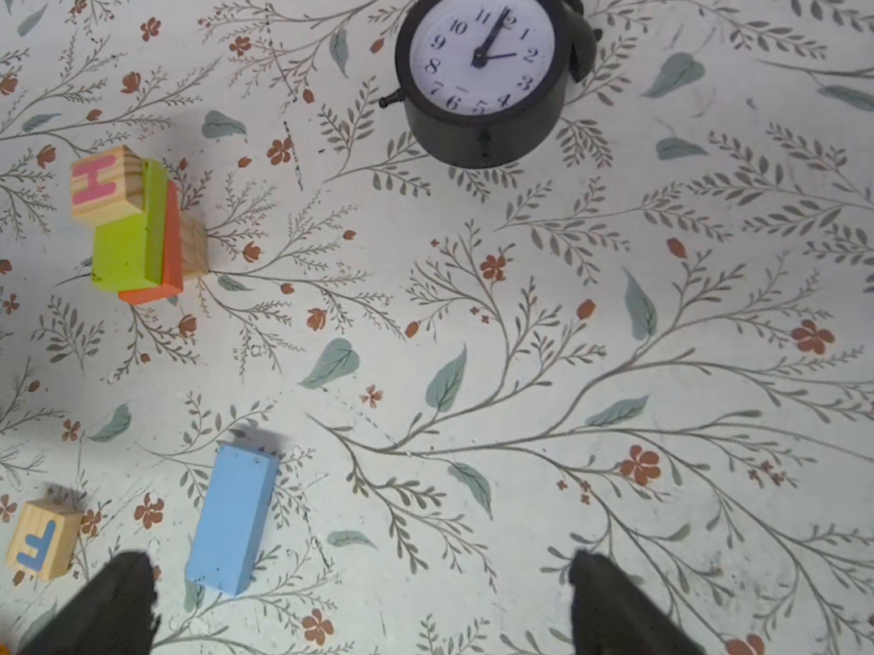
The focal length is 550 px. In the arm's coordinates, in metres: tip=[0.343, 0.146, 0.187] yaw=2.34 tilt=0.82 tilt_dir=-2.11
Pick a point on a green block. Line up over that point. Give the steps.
Green block: at (127, 243)
Where the gripper would land: (458, 512)
Offset right in the picture ≈ -0.145 m
Offset up in the picture ≈ 0.117 m
Picture right, in the arm's axes = (cos(yaw), sin(yaw)) = (cos(2.34), sin(2.34)) = (-0.696, 0.718)
Picture up, in the arm's axes = (-sin(yaw), cos(yaw)) = (-0.718, -0.696)
Move = offset right × picture right + offset up × picture up = -0.145 × (-0.696, 0.718) + 0.117 × (-0.718, -0.696) = (0.017, -0.186) m
Goal = tip + move = (0.343, 0.146) + (0.017, -0.186) = (0.360, -0.040) m
Distance to move = √(0.017² + (-0.186)²) = 0.187 m
Already lined up (within 0.02 m)? 0.187 ≥ 0.02, so no
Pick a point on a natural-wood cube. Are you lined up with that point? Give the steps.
Natural-wood cube: at (40, 550)
Where the gripper would land: (458, 512)
Offset right in the picture ≈ -0.215 m
Offset up in the picture ≈ -0.018 m
Picture right, in the arm's axes = (cos(yaw), sin(yaw)) = (cos(2.34), sin(2.34)) = (-0.696, 0.718)
Picture up, in the arm's axes = (-sin(yaw), cos(yaw)) = (-0.718, -0.696)
Move = offset right × picture right + offset up × picture up = -0.215 × (-0.696, 0.718) + (-0.018) × (-0.718, -0.696) = (0.163, -0.142) m
Goal = tip + move = (0.343, 0.146) + (0.163, -0.142) = (0.506, 0.004) m
Distance to move = √(0.163² + (-0.142)²) = 0.216 m
Lined up (within 0.02 m)? 0.216 ≥ 0.02, so no
